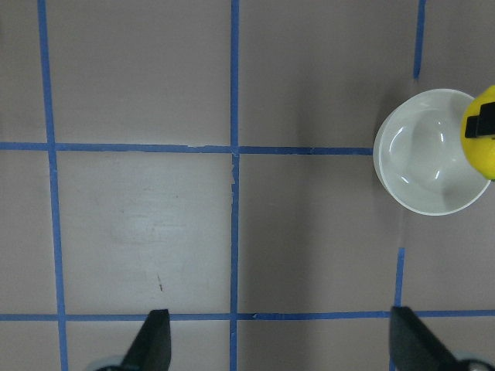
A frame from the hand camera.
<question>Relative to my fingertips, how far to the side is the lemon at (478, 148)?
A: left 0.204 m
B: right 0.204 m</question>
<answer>B</answer>
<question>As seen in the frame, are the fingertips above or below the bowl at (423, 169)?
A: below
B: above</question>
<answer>A</answer>
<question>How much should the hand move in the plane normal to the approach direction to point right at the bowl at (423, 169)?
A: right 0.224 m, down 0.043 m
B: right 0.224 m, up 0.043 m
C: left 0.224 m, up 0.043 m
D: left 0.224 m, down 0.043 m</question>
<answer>B</answer>
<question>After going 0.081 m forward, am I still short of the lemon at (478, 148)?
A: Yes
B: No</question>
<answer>A</answer>
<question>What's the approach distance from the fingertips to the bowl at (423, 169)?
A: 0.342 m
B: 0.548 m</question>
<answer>A</answer>
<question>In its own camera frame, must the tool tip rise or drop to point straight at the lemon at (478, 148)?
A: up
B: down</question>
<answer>A</answer>
